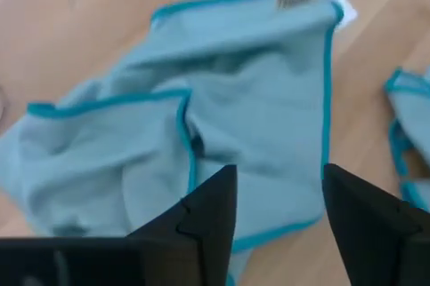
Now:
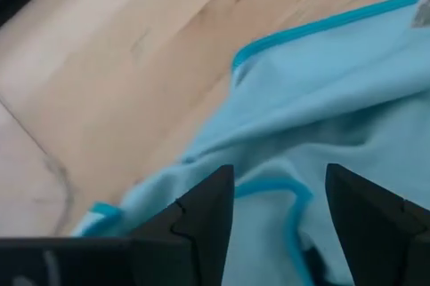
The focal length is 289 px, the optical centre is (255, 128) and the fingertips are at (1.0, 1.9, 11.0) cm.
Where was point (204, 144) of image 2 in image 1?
[126, 63]
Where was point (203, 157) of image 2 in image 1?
[125, 72]
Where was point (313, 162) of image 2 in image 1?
[201, 83]
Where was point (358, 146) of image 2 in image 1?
[233, 76]
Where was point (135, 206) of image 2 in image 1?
[70, 107]
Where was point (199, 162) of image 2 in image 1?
[122, 75]
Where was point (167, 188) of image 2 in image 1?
[95, 92]
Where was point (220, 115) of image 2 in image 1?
[139, 48]
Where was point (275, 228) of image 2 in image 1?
[171, 123]
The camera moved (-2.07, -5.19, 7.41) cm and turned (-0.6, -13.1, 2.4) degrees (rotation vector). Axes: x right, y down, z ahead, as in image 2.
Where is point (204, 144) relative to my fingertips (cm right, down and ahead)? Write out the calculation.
In image 1: (126, 63)
Lens distortion: small
With the camera's turn undone = (126, 63) rotated by (0.6, 13.1, -2.4) degrees = (196, 68)
Disparity in y = 68 − 144 = -76 px
Pixels from centre = 68 − 128 = -60 px
Depth = (focal length × move down − pixels from centre × move ahead) ÷ disparity = (289 × (-5.19) − (-60) × 7.41) ÷ (-76) = (-1499.91 − (-444.6)) ÷ (-76) = -1055.31 ÷ (-76) = 13.9 cm
Right of the camera = (x − centre x) × depth ÷ focal length = (204 − 255) × 13.9 ÷ 289 = -2.5 cm
Down from the camera = (y − centre y) × depth ÷ focal length = (144 − 128) × 13.9 ÷ 289 = 0.8 cm
From the fingertips = (right, down, depth) − fingertips = (-2.5, 0.8, 13.9) − (1.0, 1.9, 11.0) = (-3.5, -1.1, 2.9) cm
Is that point where the fingertips would close? no
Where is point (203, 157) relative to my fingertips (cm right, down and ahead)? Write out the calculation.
In image 1: (125, 72)
Lens distortion: small
With the camera's turn undone = (125, 72) rotated by (0.6, 13.1, -2.4) degrees = (196, 77)
Disparity in y = 77 − 157 = -80 px
Pixels from centre = 77 − 128 = -51 px
Depth = (focal length × move down − pixels from centre × move ahead) ÷ disparity = (289 × (-5.19) − (-51) × 7.41) ÷ (-80) = (-1499.91 − (-377.91)) ÷ (-80) = -1122 ÷ (-80) = 14.0 cm
Right of the camera = (x − centre x) × depth ÷ focal length = (203 − 255) × 14.0 ÷ 289 = -2.5 cm
Down from the camera = (y − centre y) × depth ÷ focal length = (157 − 128) × 14.0 ÷ 289 = 1.4 cm
From the fingertips = (right, down, depth) − fingertips = (-2.5, 1.4, 14.0) − (1.0, 1.9, 11.0) = (-3.5, -0.5, 3.0) cm
Is that point where the fingertips would close? no
